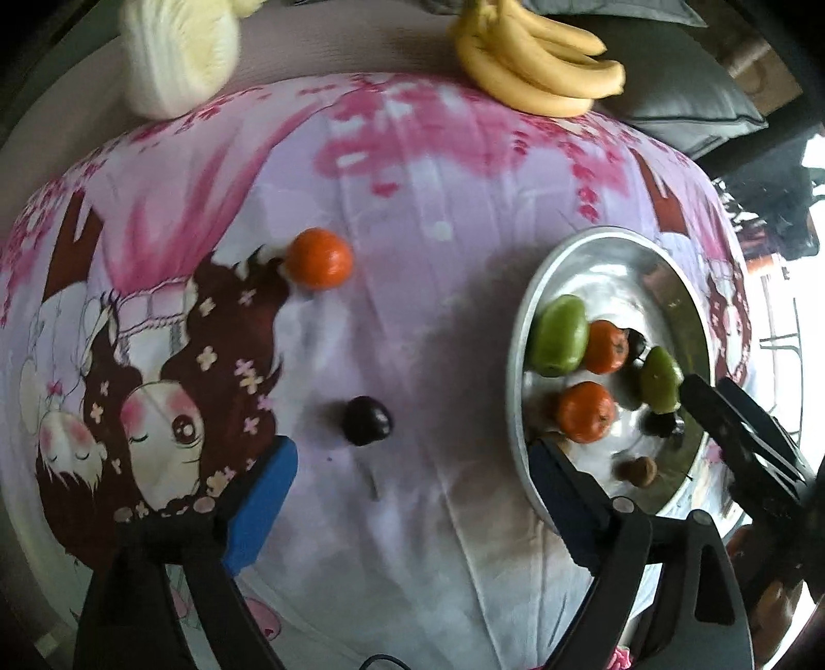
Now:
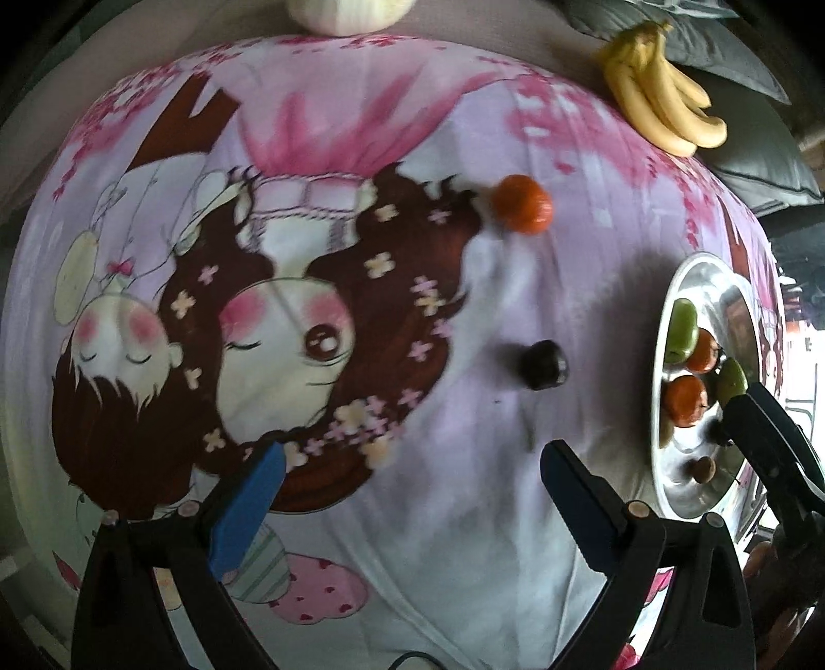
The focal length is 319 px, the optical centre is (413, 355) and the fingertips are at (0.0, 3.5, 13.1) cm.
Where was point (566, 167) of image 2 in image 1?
[388, 187]
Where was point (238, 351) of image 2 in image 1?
[137, 443]
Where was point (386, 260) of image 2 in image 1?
[210, 352]
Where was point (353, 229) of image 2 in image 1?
[185, 330]
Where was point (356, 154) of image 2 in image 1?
[181, 254]
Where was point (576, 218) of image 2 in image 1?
[399, 245]
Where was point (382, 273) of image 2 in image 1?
[210, 365]
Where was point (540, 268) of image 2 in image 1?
[354, 317]
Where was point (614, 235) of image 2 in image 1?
[456, 247]
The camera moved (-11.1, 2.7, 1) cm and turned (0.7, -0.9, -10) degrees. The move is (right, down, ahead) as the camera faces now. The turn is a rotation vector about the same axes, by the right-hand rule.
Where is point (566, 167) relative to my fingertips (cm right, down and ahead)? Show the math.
Match in image 1: (388, 187)
Lens distortion: too large to triangulate
Depth ≈ 19.4 cm
Right of the camera ≈ 11.9 cm
Down from the camera ≈ -14.7 cm
Offset = (right, down, depth) - fingertips = (11.9, -14.7, 19.4) - (0.0, 3.5, 13.1) = (11.9, -18.2, 6.3) cm
Between the fingers? no
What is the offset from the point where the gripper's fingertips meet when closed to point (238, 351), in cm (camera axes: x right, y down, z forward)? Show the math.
Match in image 1: (137, 443)
Lens distortion: too large to triangulate
Depth ≈ 13.8 cm
Right of the camera ≈ -8.5 cm
Down from the camera ≈ -0.2 cm
Offset = (right, down, depth) - fingertips = (-8.5, -0.2, 13.8) - (0.0, 3.5, 13.1) = (-8.5, -3.7, 0.7) cm
Between the fingers? no
